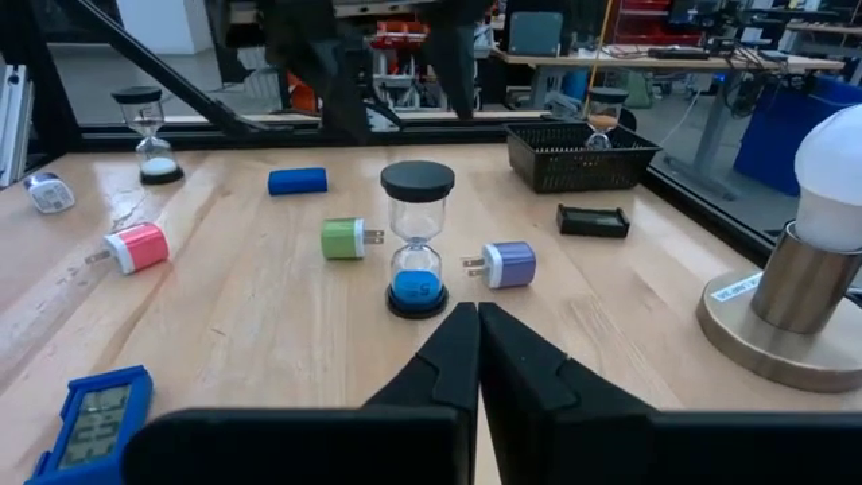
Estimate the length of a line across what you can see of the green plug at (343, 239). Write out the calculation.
Real size ≈ 5.3 cm
Endpoints: (321, 239), (383, 239)
Apparent size = 383 - 321 = 62 px
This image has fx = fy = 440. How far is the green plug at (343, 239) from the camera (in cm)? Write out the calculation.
Depth = focal length · real size / apparent size = 440 · 5.3 / 62 = 37.6 cm
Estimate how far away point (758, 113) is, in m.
2.775
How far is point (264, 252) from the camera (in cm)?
37.6
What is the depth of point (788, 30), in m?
4.412
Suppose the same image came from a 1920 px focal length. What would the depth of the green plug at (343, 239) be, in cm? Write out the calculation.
Depth = focal length · real size / apparent size = 1920 · 5.3 / 62 = 164.1 cm
